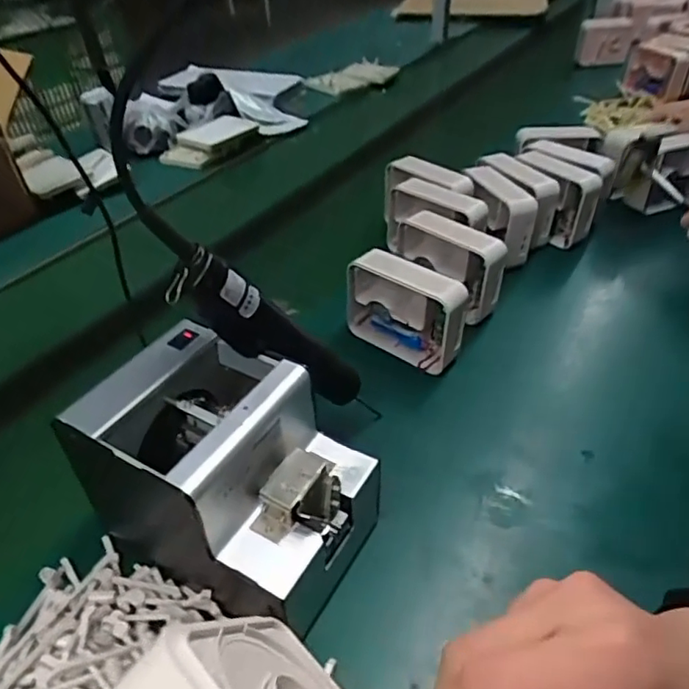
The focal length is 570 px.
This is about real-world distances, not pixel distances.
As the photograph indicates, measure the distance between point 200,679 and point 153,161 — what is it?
104.6 cm

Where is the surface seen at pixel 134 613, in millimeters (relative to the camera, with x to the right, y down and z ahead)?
(-149, 190, 404)

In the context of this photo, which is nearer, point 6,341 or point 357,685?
point 357,685

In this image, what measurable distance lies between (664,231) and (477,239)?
0.373m

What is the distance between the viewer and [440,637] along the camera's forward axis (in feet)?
1.331

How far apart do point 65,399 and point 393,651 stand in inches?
13.70

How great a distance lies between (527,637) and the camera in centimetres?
21.0

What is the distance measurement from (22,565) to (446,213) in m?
0.543

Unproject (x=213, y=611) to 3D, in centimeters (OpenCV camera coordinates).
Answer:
(-9.3, 18.8, 40.3)

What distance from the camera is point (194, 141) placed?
1043 millimetres

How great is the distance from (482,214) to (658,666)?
0.561 m

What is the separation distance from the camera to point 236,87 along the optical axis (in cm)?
119.3

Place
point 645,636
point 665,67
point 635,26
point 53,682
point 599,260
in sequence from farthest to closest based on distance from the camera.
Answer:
point 635,26
point 665,67
point 599,260
point 53,682
point 645,636

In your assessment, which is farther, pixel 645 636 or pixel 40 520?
pixel 40 520

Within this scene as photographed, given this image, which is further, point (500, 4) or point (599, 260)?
point (500, 4)

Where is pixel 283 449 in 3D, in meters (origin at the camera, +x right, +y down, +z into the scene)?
(-0.043, 0.075, 0.409)

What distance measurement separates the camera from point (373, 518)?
1.553 feet

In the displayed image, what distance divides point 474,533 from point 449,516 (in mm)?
33

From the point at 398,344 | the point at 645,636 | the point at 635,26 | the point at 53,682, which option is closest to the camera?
the point at 645,636

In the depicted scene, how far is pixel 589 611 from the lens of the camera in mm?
209

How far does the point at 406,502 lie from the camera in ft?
1.623

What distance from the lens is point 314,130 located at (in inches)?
49.12

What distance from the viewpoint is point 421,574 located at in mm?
443
